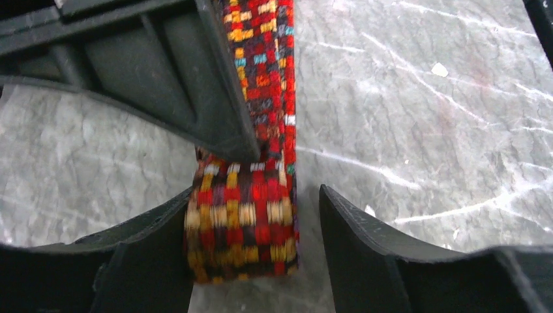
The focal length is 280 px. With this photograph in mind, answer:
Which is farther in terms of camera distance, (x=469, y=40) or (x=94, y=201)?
(x=469, y=40)

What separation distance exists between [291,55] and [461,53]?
0.113 m

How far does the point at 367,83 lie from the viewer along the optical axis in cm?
17.8

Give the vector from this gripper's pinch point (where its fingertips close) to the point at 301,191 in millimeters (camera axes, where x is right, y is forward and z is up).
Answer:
(20, 8, -1)

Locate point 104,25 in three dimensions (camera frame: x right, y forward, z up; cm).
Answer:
(-6.4, 10.4, 5.0)

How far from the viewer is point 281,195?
0.116 m

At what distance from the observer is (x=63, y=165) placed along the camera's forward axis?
6.38 inches

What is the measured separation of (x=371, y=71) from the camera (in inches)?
7.11

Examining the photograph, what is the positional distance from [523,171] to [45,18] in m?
0.241

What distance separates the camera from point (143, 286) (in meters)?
0.076

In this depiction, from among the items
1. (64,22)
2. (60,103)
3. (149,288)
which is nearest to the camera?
(149,288)

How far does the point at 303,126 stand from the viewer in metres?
0.169

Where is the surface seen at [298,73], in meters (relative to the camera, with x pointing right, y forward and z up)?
(0.014, 0.180, 0.054)

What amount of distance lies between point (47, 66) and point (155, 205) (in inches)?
3.16

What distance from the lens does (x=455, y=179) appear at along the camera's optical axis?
0.522 ft

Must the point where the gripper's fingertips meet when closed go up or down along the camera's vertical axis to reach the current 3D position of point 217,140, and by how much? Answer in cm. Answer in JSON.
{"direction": "up", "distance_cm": 2.6}

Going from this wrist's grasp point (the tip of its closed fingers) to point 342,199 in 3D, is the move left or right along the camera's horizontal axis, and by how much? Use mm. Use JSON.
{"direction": "right", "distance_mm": 35}

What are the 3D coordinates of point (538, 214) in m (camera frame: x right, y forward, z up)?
(0.144, 0.153, -0.031)

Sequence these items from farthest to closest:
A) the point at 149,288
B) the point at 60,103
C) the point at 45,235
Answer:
the point at 60,103
the point at 45,235
the point at 149,288

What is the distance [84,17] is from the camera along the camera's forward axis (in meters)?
0.101

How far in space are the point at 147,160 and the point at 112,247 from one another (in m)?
0.105

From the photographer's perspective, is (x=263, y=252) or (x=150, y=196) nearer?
(x=263, y=252)

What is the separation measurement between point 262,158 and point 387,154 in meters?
0.076

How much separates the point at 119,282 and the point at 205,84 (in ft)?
0.286

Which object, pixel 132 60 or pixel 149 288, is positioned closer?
pixel 149 288

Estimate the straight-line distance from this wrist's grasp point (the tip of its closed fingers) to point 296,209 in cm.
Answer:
2.0

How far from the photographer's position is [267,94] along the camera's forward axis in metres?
0.165
